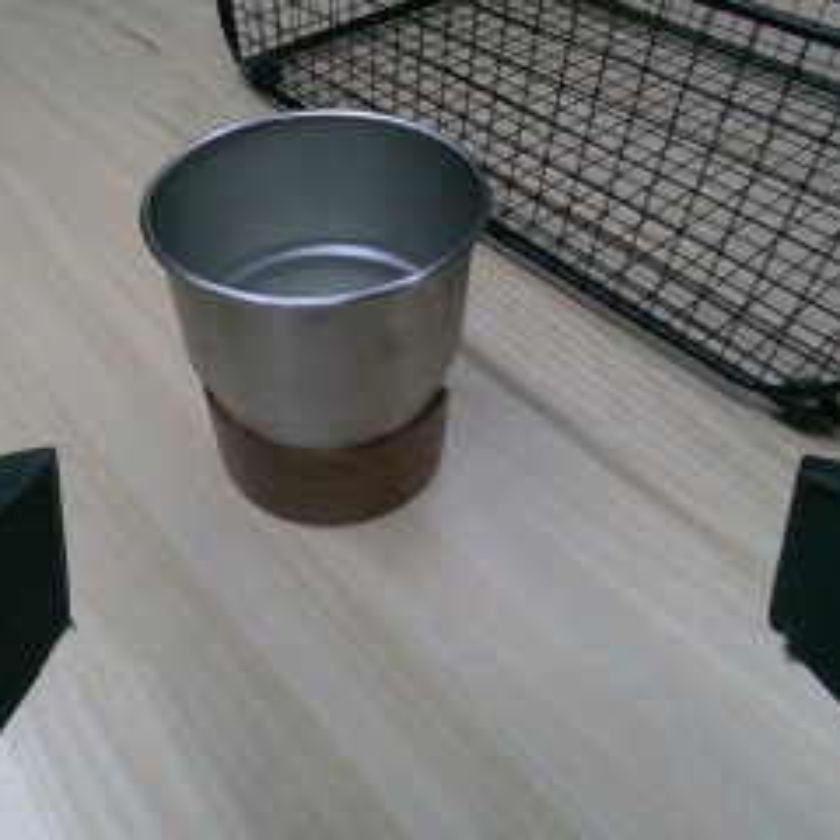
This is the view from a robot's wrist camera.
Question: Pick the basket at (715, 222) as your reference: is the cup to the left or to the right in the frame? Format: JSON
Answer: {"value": "left"}

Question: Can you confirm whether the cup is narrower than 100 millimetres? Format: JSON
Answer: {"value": true}

